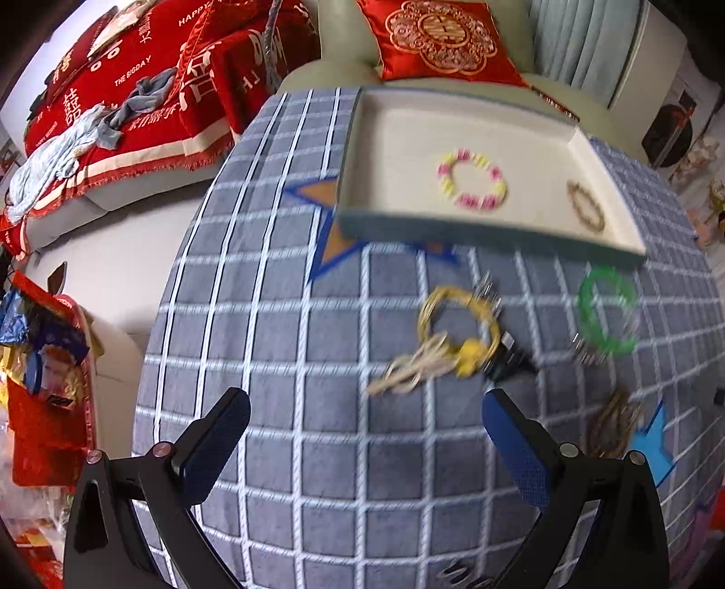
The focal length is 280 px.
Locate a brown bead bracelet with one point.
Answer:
(587, 206)

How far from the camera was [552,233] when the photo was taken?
15.9 centimetres

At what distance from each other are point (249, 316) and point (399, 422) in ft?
0.40

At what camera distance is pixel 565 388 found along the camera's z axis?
15.3cm

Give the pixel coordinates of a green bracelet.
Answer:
(607, 312)

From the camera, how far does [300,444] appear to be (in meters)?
0.15

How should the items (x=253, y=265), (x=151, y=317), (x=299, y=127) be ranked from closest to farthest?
(x=253, y=265)
(x=299, y=127)
(x=151, y=317)

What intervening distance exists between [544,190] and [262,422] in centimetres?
30.9

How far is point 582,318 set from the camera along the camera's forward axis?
0.559 feet

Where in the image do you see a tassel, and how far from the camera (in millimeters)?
(458,326), 174 millimeters

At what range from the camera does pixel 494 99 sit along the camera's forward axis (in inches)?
9.42

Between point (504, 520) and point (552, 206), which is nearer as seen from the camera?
point (504, 520)

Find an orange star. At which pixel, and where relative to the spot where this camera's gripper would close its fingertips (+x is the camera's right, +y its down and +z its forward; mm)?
(335, 244), offset (-22, -82, 70)

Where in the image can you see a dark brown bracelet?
(613, 421)

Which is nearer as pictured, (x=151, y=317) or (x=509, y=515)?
(x=509, y=515)

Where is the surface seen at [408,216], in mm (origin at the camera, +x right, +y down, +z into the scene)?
(26, -58, 166)

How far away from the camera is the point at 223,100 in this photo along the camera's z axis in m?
0.50

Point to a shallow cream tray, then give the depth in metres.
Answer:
(408, 135), 0.245 metres

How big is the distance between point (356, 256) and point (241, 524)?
20.5cm

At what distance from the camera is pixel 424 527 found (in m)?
0.13

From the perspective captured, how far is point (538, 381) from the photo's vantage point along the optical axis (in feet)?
0.51

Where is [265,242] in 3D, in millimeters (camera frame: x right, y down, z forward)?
(-79, -54, 206)

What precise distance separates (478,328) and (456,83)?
665 millimetres
